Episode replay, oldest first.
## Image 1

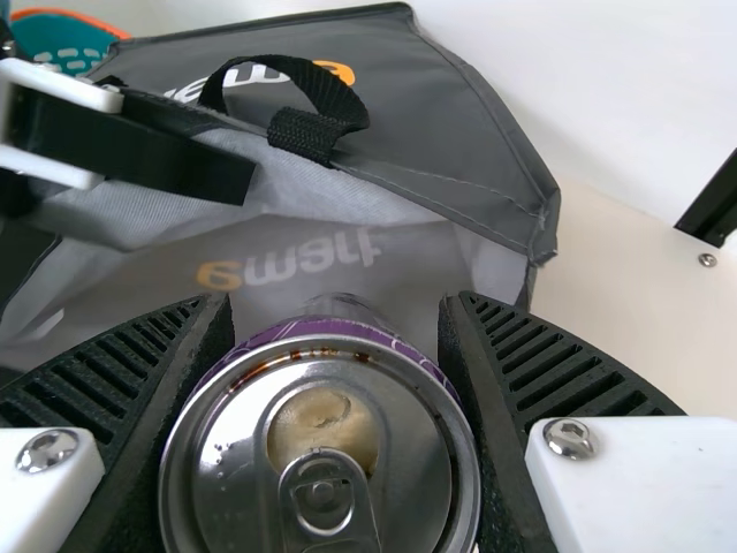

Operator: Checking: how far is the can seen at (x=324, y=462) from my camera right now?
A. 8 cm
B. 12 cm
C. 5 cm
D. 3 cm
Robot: A
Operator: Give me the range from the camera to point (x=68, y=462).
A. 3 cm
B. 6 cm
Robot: B
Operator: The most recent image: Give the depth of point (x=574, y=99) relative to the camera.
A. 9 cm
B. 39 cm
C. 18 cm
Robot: B
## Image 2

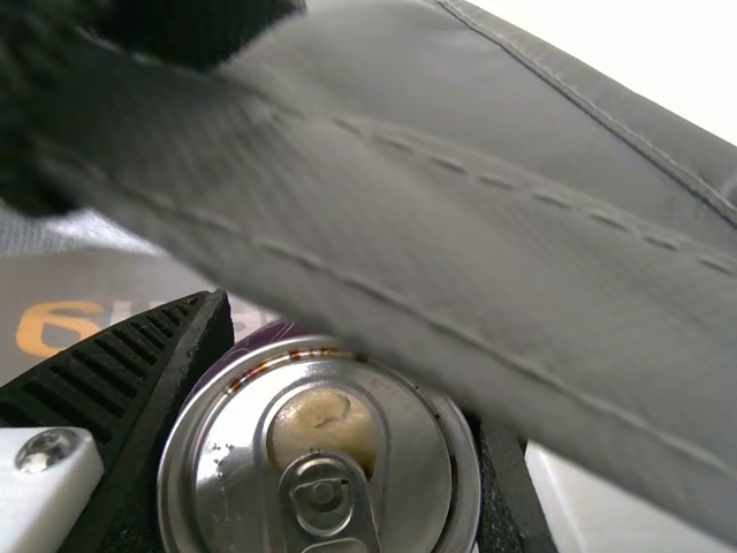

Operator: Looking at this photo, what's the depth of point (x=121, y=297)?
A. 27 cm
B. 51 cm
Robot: A
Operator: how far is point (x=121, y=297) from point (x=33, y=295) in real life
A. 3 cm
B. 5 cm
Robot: B
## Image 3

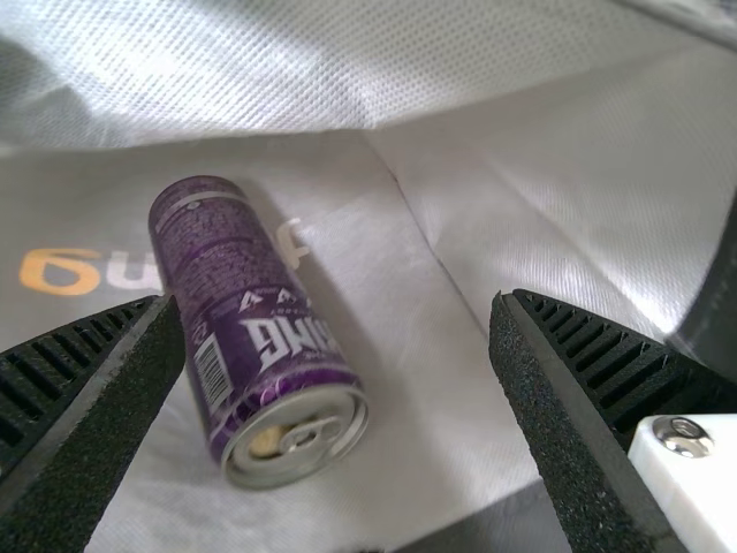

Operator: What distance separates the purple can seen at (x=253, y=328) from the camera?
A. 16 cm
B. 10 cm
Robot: A
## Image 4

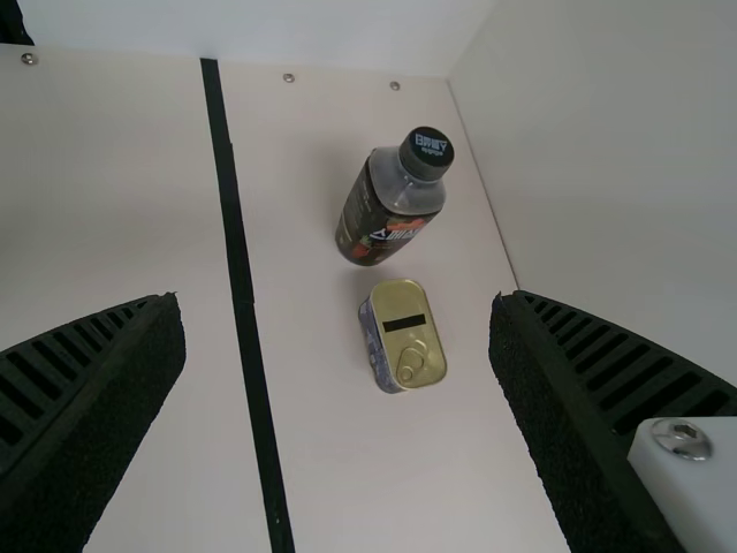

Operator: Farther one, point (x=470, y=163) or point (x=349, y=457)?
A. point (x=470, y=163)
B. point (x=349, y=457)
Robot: A
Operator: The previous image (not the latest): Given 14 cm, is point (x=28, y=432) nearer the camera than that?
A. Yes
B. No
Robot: A
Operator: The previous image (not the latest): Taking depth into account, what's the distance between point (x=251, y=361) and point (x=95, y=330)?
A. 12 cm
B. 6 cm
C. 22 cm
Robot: B
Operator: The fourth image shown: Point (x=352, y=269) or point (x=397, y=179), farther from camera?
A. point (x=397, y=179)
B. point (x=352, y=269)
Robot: B
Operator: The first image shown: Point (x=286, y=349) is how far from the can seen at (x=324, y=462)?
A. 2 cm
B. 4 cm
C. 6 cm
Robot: A
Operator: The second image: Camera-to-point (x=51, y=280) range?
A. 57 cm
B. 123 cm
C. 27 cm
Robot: C
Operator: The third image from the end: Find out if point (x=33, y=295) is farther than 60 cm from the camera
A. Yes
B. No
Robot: B
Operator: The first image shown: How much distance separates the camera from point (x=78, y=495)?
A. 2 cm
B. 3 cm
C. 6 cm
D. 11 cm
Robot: C
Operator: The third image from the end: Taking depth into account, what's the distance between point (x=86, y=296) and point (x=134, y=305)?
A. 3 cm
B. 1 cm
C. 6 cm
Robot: A
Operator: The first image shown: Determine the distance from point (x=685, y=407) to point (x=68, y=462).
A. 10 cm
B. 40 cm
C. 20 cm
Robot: B
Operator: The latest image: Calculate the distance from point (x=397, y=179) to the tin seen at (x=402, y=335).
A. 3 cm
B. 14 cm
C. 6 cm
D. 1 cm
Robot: B
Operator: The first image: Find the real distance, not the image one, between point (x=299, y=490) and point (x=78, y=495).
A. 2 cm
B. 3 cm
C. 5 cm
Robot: B
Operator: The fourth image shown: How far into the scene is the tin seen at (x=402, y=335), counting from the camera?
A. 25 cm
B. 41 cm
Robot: B
